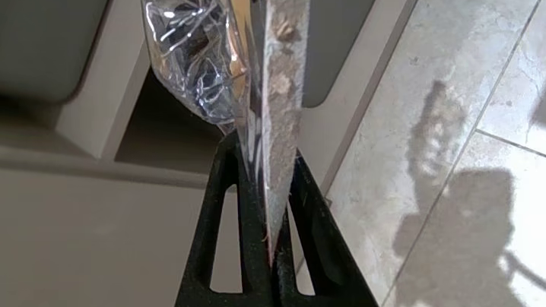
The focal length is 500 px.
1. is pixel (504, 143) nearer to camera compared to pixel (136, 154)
No.
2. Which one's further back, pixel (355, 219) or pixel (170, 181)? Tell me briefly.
Between pixel (355, 219) and pixel (170, 181), the object deeper in the scene is pixel (355, 219).
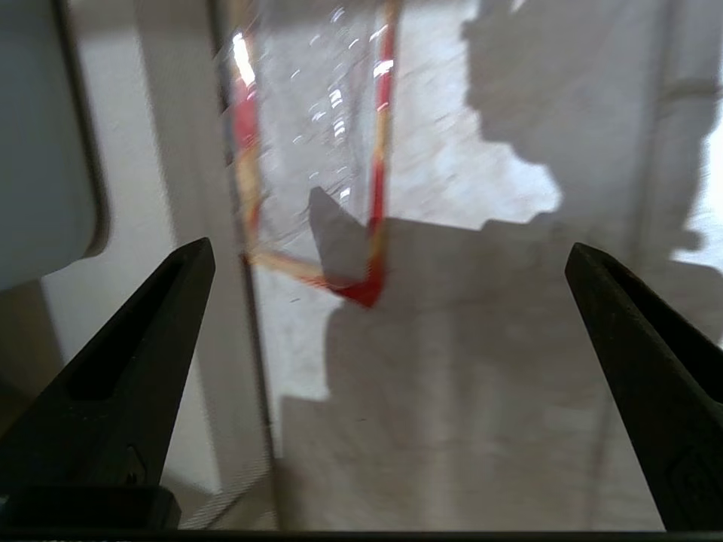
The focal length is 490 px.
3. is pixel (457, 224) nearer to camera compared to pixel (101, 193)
Yes.
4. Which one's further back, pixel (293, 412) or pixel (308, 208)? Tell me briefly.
Between pixel (293, 412) and pixel (308, 208), the object deeper in the scene is pixel (293, 412).
